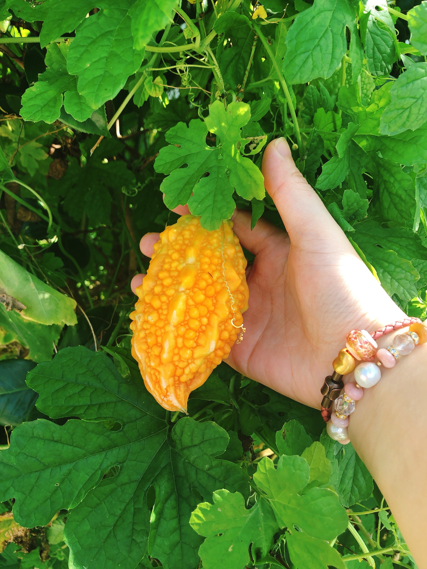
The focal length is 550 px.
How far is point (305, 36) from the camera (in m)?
0.255
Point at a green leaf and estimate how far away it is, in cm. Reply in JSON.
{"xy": [209, 163], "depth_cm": 30.0}
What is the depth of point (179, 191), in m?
0.303
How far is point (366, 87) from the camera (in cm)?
32.0
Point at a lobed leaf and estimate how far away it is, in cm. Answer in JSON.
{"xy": [104, 53], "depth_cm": 25.0}
